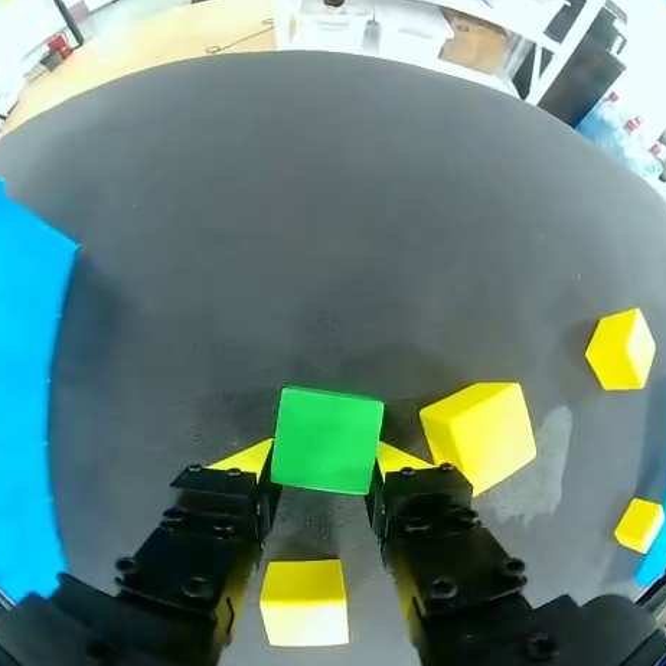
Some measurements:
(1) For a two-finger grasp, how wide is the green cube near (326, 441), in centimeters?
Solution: 3.2
